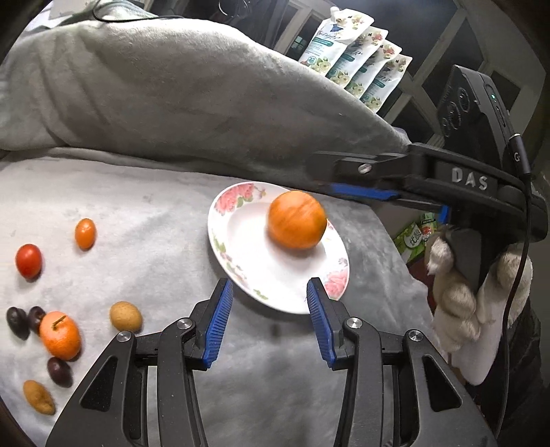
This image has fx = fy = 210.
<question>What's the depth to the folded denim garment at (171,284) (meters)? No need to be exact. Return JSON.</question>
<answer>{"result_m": null}</answer>
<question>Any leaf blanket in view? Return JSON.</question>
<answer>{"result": false}</answer>
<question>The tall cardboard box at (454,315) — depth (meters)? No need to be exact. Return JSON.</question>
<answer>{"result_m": null}</answer>
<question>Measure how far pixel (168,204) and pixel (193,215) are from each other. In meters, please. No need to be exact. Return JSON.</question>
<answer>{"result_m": 0.03}</answer>
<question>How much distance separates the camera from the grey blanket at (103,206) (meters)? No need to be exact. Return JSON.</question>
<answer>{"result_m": 0.18}</answer>
